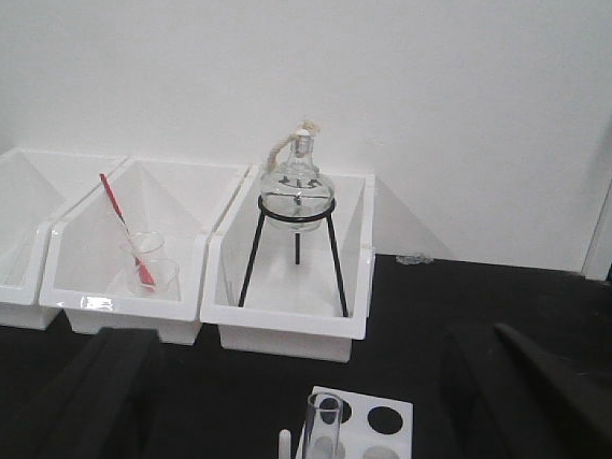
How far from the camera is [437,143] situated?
0.630 m

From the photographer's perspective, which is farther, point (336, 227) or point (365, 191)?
point (336, 227)

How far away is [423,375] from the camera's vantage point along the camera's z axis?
0.524 metres

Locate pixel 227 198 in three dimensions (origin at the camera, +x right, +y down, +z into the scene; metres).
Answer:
(-0.087, -0.035, 0.592)

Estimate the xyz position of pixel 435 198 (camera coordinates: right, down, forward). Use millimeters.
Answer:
(161, -39, 665)

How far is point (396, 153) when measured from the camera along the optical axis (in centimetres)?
64.2

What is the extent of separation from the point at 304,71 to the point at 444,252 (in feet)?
0.968

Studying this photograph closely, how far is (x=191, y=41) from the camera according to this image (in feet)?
1.991

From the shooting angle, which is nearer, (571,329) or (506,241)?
(571,329)

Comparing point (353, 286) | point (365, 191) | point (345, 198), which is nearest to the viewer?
point (353, 286)

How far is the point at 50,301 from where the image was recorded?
51.3 cm

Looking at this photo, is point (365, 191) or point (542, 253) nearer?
point (365, 191)

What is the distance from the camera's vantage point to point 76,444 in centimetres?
7.7

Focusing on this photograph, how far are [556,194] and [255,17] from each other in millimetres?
408

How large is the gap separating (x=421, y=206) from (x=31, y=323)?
463mm

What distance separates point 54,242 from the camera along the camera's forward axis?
52.4 centimetres

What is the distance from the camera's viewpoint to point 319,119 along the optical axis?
2.078 feet

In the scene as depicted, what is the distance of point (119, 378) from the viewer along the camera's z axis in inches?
3.79

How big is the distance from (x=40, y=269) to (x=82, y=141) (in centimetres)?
22.9

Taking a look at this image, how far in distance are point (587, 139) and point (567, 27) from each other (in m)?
0.129

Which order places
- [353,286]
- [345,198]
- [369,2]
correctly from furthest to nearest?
[345,198] → [369,2] → [353,286]

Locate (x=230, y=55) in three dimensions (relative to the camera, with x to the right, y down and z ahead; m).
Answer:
(-0.086, -0.200, 0.609)
